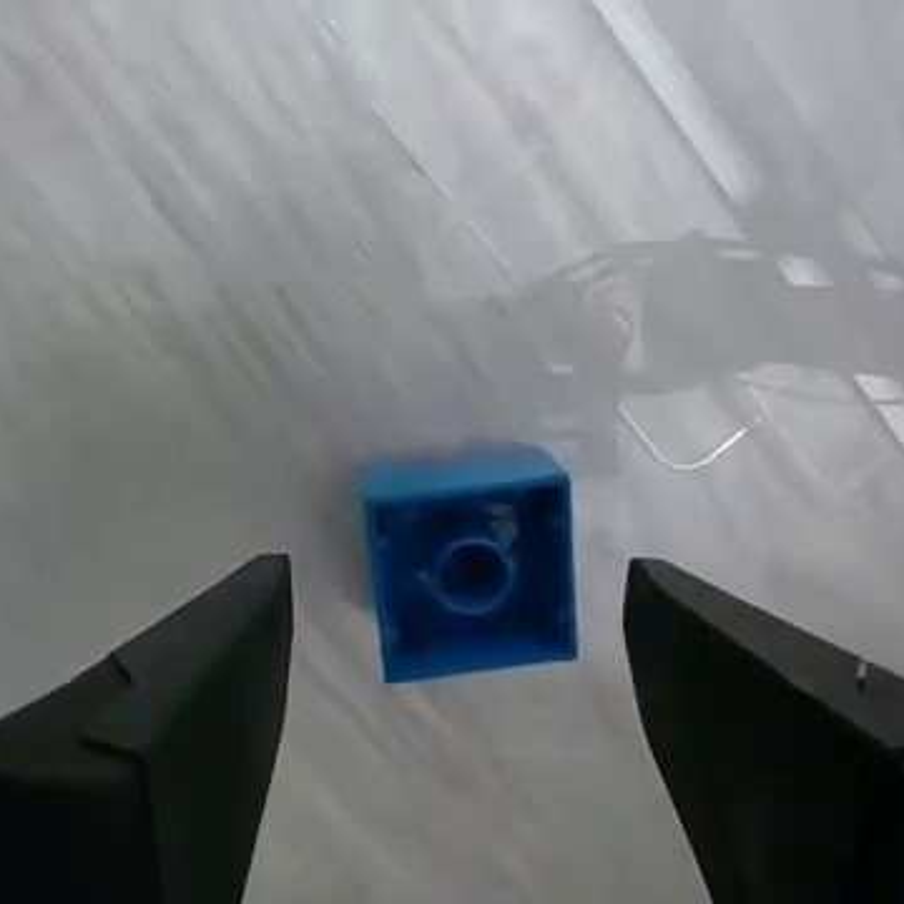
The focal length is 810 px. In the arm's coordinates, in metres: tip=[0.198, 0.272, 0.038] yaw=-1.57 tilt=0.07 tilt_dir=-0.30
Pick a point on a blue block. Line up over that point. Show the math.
Blue block: at (463, 563)
Going straight down, the gripper lands at: (452, 525)
Gap right in the picture ≈ 0.002 m
Gap up in the picture ≈ -0.007 m
Picture right, in the arm's axes = (cos(yaw), sin(yaw)) = (cos(-1.57), sin(-1.57)) = (0.001, -1.000)
Picture up, in the arm's axes = (-sin(yaw), cos(yaw)) = (1.000, 0.001)
Move = gap right * picture right + gap up * picture up = 0.002 * (0.001, -1.000) + (-0.007) * (1.000, 0.001) = (-0.007, -0.002) m
Target = tip + move = (0.198, 0.272) + (-0.007, -0.002) = (0.191, 0.270) m
Length of the move = sqrt((-0.007)^2 + (-0.002)^2) = 0.007 m
Lined up to begin with (within 0.02 m)? 0.007 < 0.02, so yes
